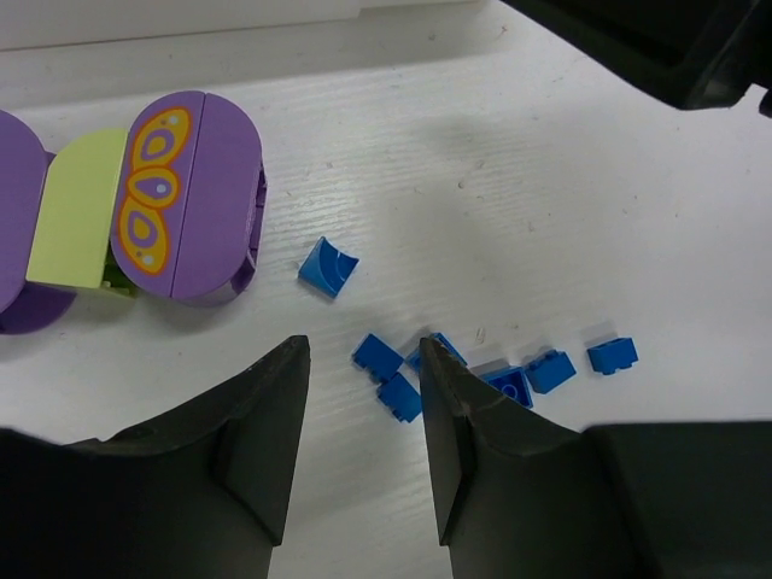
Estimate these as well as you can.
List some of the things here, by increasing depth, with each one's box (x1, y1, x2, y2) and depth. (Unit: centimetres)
1. purple and green toy: [0, 92, 267, 333]; 13.5 cm
2. blue toy brick: [378, 373, 421, 422]; 16.7 cm
3. blue toy brick: [298, 236, 359, 298]; 16.7 cm
4. blue toy brick: [352, 334, 403, 382]; 16.7 cm
5. blue toy brick: [526, 350, 577, 394]; 17.8 cm
6. blue toy brick: [587, 338, 638, 375]; 18.5 cm

